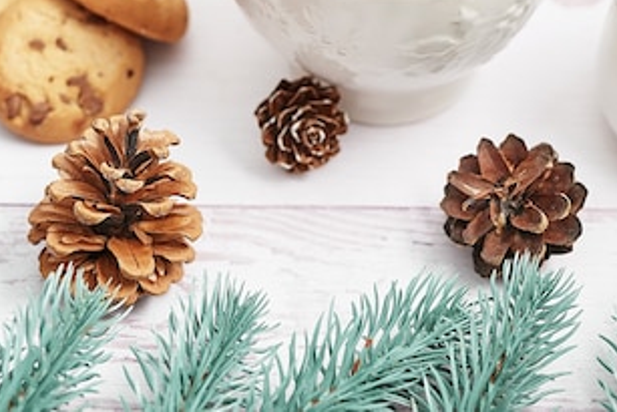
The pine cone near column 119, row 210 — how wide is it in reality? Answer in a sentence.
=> The physical width of the pine cone near column 119, row 210 comes out to 1.6 inches.
